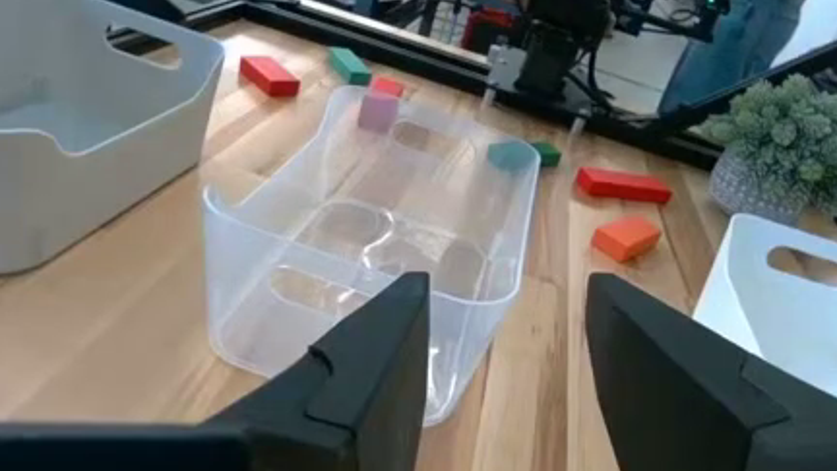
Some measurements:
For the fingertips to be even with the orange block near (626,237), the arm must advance 0.351 metres.
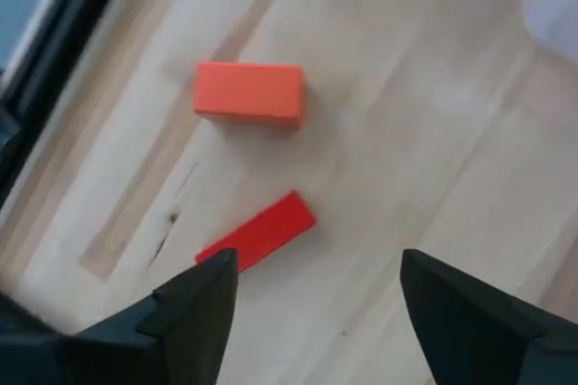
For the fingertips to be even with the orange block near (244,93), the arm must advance 0.115 metres.
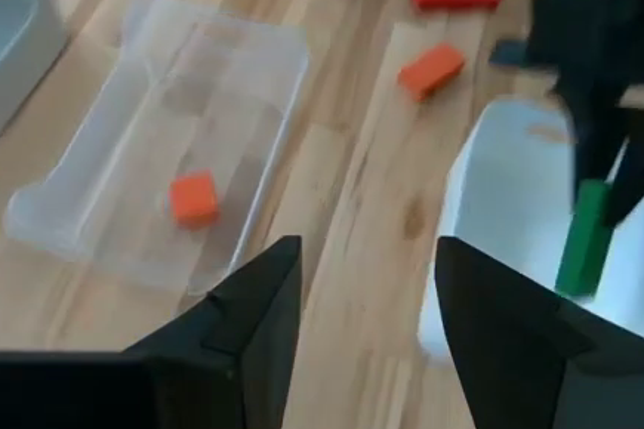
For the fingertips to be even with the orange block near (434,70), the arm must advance 0.355 metres.
